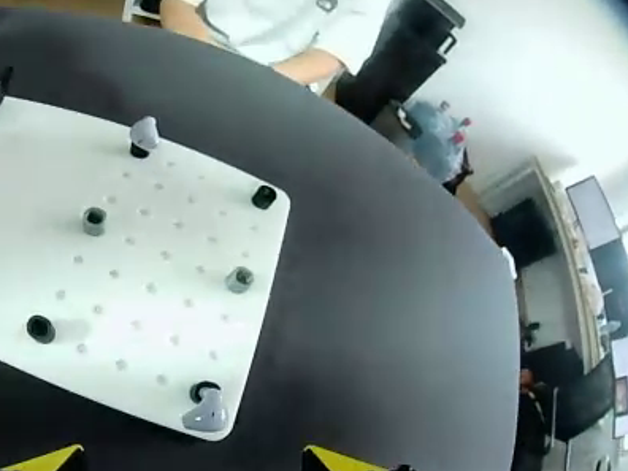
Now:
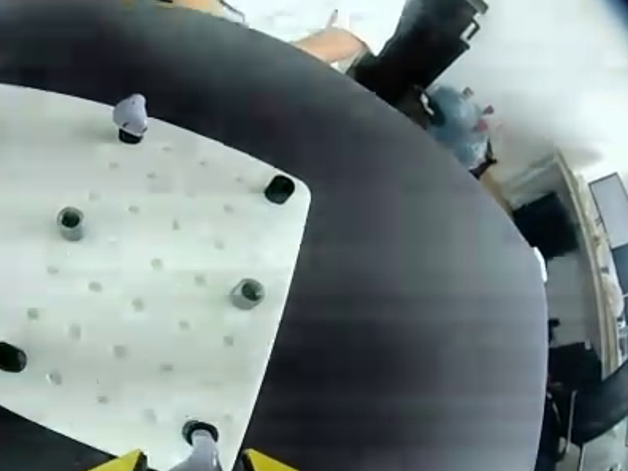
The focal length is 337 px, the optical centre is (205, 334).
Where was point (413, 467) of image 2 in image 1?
[391, 436]
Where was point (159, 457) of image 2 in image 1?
[167, 414]
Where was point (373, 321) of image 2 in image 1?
[347, 307]
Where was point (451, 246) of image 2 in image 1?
[417, 246]
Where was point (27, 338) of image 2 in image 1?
[56, 315]
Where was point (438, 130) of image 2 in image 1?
[414, 143]
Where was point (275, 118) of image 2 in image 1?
[259, 137]
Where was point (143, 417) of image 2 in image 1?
[155, 381]
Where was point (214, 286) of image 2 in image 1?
[212, 274]
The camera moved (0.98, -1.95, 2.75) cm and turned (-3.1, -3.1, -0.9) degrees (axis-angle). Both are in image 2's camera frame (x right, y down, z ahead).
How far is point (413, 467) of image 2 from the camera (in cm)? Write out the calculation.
Same point in image 1: (391, 436)
Lens distortion: too large to triangulate
Estimated depth ~ 16.5 cm
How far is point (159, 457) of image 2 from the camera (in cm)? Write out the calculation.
Same point in image 1: (167, 414)
Lens distortion: too large to triangulate
Estimated depth ~ 12.7 cm
